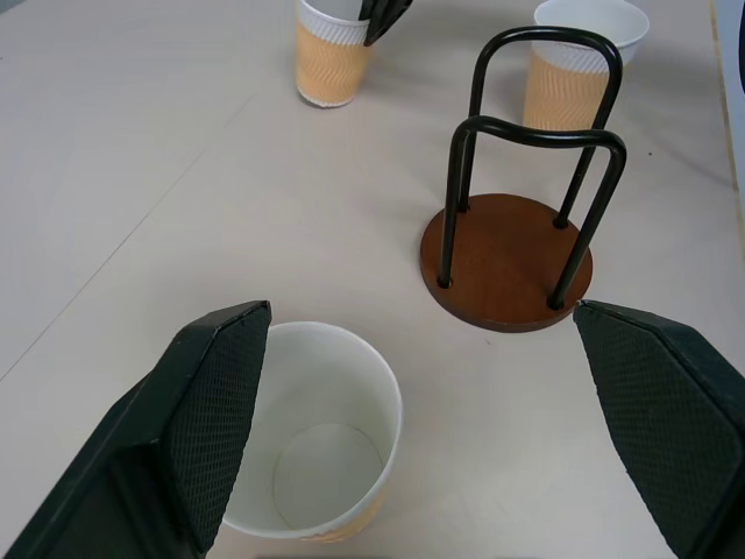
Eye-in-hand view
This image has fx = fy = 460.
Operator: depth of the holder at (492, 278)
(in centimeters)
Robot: It's about 27.6 centimeters away.
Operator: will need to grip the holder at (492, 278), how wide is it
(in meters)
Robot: Just about 0.071 meters.
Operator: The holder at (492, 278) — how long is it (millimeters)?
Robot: 157 millimeters.
